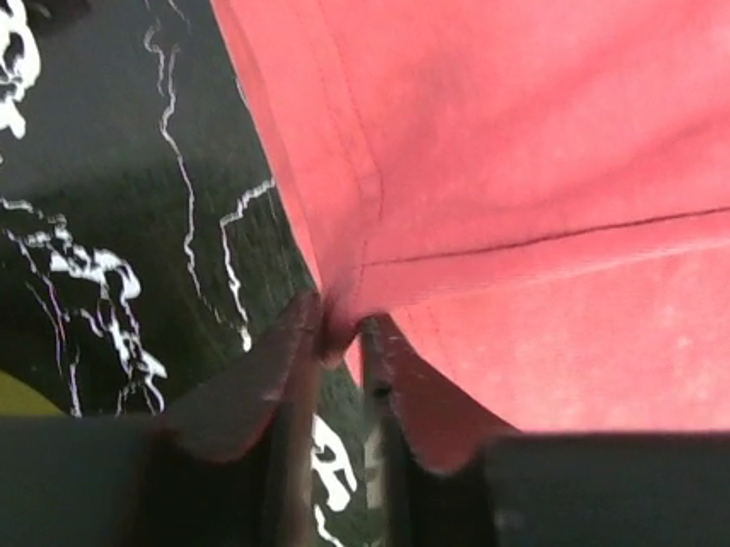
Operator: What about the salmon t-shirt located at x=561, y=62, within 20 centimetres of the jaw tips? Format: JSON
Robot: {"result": true}
